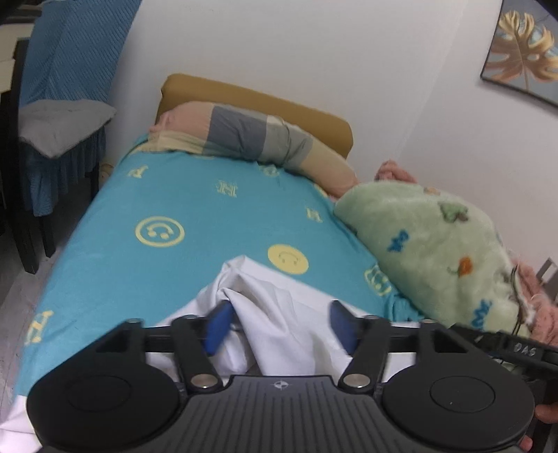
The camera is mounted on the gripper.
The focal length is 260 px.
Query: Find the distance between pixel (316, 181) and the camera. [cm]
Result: I'd estimate 76.0 centimetres.
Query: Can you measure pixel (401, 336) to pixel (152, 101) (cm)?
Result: Roughly 118.8 centimetres in a straight line.
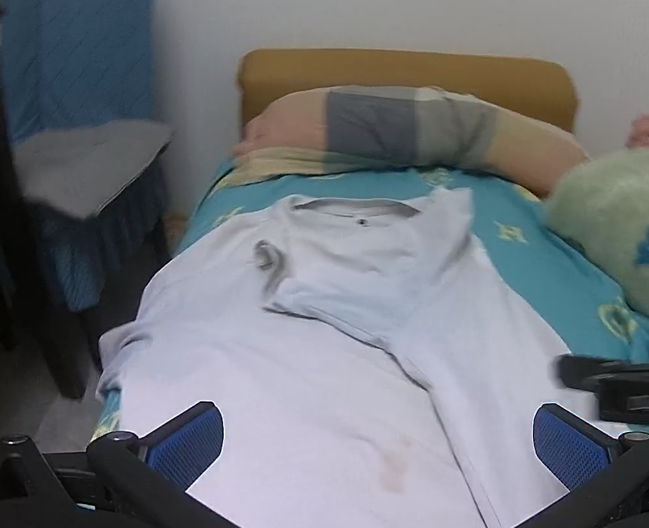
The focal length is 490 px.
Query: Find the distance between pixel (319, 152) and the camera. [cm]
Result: I'd estimate 80.0 centimetres.
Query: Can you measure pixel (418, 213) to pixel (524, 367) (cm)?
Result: Roughly 30.1 centimetres in a straight line.
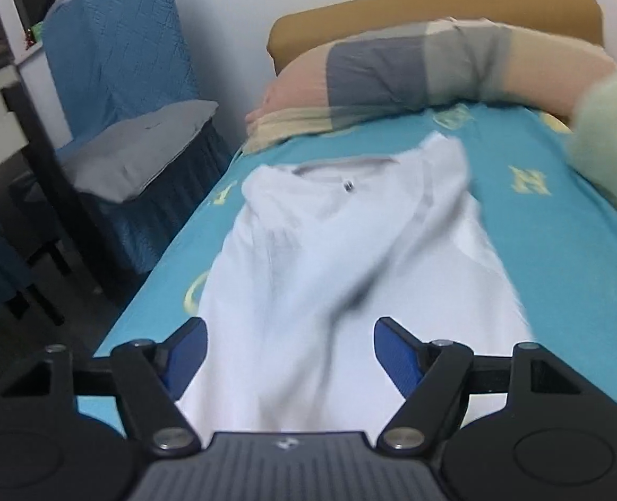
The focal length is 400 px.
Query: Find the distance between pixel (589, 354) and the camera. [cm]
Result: I'd estimate 22.0 centimetres.
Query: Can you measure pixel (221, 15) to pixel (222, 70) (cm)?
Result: Roughly 17.6 centimetres in a straight line.
